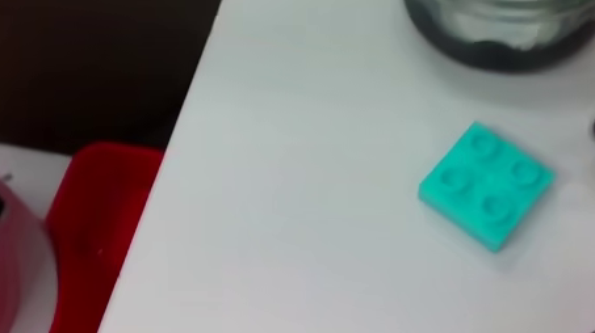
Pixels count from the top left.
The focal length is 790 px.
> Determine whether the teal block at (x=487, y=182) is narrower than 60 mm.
yes
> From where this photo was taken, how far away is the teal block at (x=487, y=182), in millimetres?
251
